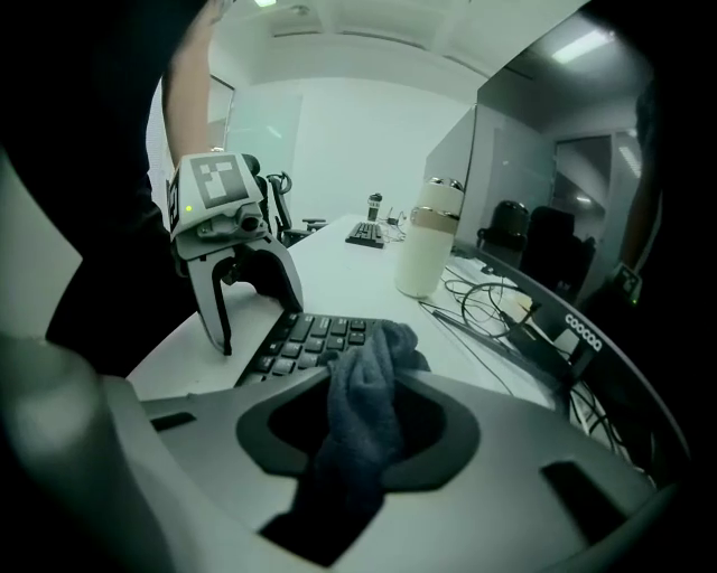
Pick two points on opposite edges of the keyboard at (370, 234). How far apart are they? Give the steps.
Actual size ≈ 12.0 cm
Edge pixels: (352, 231), (382, 236)
Size in pixels = √((382 - 352)² + (236 - 231)²) = 30 px
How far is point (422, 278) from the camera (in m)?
0.284
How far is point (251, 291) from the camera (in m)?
0.240
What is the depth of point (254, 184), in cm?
14.9
